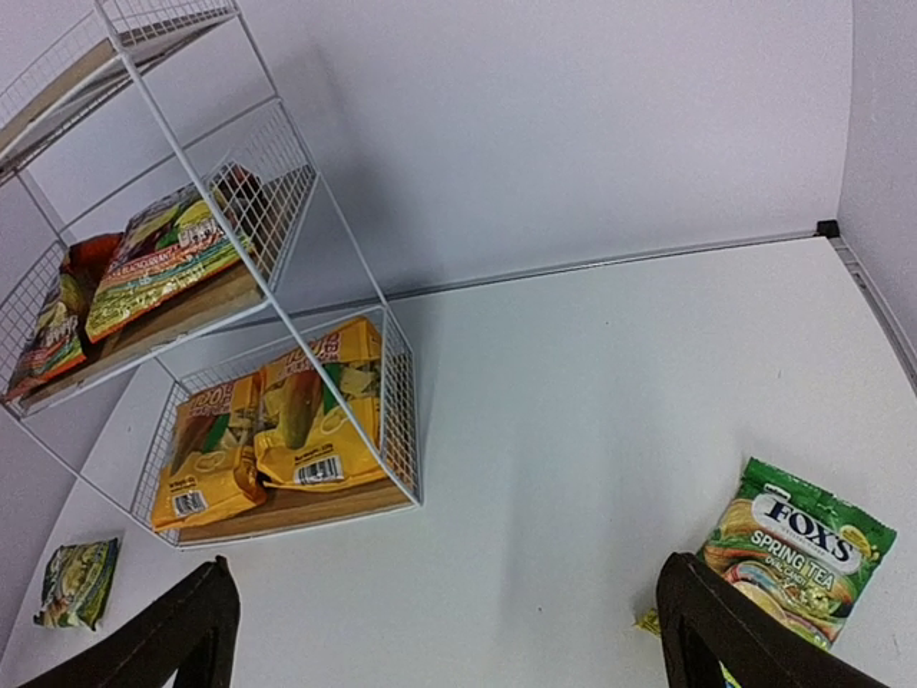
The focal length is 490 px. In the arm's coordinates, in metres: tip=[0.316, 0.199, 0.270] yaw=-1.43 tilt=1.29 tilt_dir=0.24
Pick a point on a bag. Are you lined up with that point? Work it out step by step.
Bag: pixel (208, 483)
Where the gripper would land if lowered straight down: below the picture
Offset right in the picture ≈ -0.304 m
Offset up in the picture ≈ 0.183 m
Picture right, in the arm's axes = (cos(yaw), sin(yaw)) = (cos(-1.43), sin(-1.43)) = (0.140, -0.990)
Picture up, in the arm's axes = (-sin(yaw), cos(yaw)) = (0.990, 0.140)
Move = offset right × picture right + offset up × picture up = -0.304 × (0.140, -0.990) + 0.183 × (0.990, 0.140) = (0.139, 0.327) m
Target = tip + move = (0.316, 0.199) + (0.139, 0.327) = (0.455, 0.526) m
Distance to move = √(0.139² + 0.327²) = 0.355 m
Lined up (within 0.02 m)? 0.355 ≥ 0.02, so no
